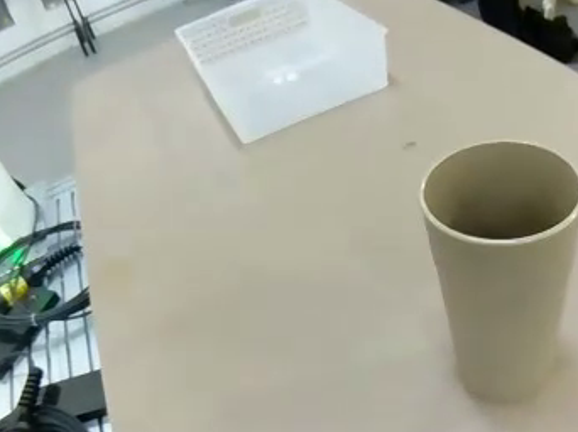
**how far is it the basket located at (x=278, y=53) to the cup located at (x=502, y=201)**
60.8 centimeters.

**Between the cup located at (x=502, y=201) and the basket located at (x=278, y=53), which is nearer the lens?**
The cup.

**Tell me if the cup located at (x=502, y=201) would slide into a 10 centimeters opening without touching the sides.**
Yes.

